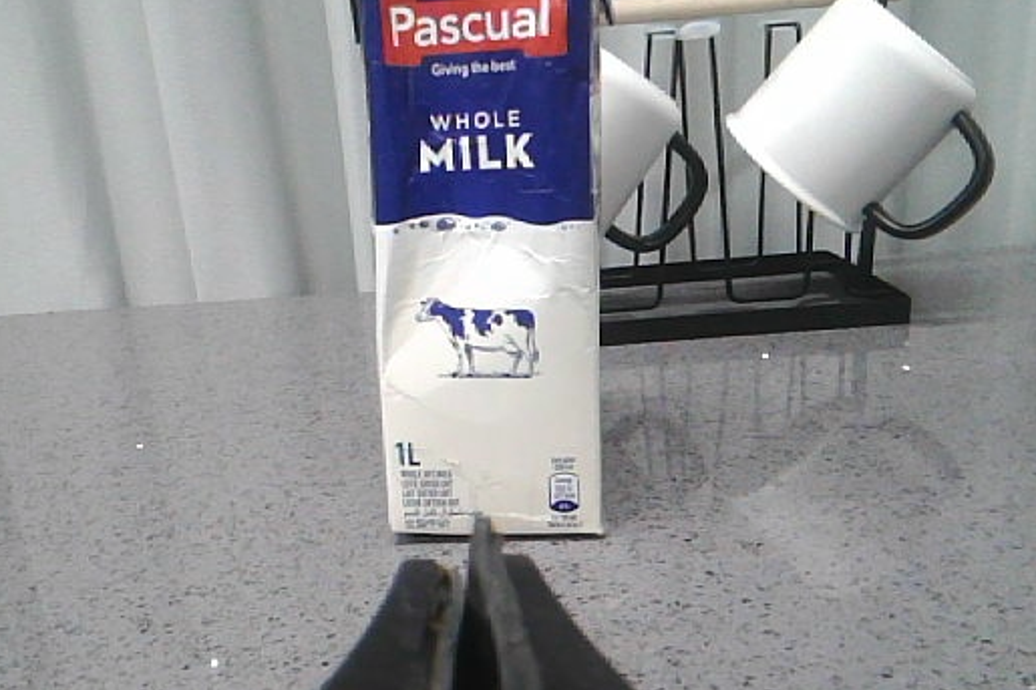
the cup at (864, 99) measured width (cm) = 11.6
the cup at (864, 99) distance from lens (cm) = 48.5
